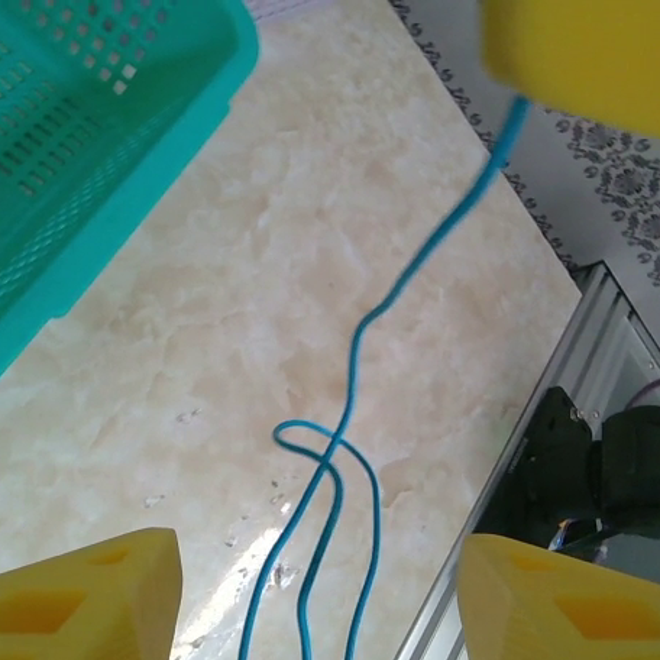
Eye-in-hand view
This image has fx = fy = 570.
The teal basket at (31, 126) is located 323 mm from the end effector's fingertips.
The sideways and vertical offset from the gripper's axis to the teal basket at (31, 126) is 165 mm to the left and 46 mm up.
